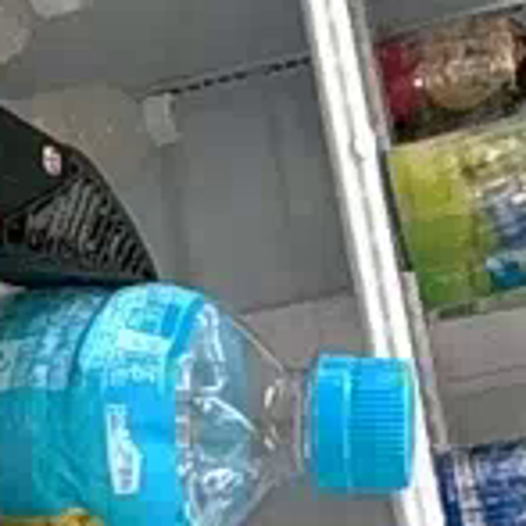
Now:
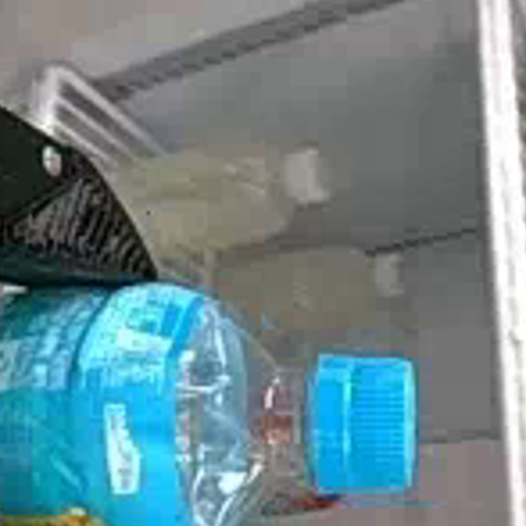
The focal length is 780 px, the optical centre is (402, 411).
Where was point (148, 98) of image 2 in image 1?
out of view
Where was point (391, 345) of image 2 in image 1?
[163, 213]
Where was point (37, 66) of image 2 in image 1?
out of view
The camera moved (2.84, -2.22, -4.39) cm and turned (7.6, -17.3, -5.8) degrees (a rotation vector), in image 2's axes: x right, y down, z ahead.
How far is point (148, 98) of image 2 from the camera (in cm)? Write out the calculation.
Same point in image 1: out of view, so can't triangulate
Depth ~ 52.7 cm
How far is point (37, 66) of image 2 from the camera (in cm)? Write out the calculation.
Same point in image 1: out of view, so can't triangulate
Depth ~ 49.6 cm
